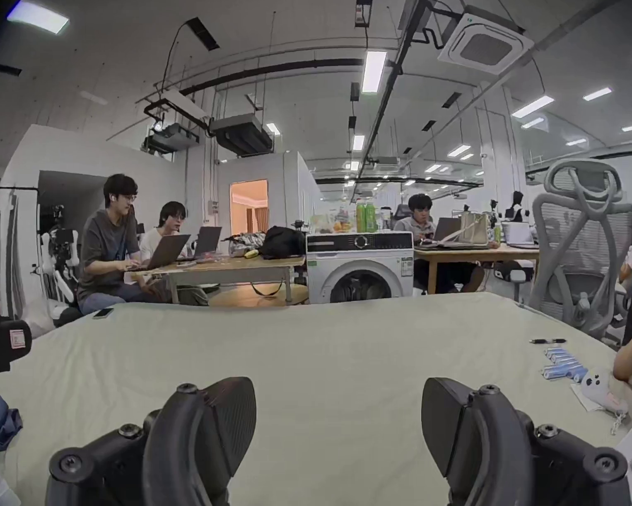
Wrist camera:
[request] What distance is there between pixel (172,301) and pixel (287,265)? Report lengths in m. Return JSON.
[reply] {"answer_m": 0.88}
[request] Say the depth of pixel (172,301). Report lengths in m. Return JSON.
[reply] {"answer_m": 1.33}
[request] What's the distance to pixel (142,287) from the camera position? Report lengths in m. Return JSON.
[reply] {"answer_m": 1.39}
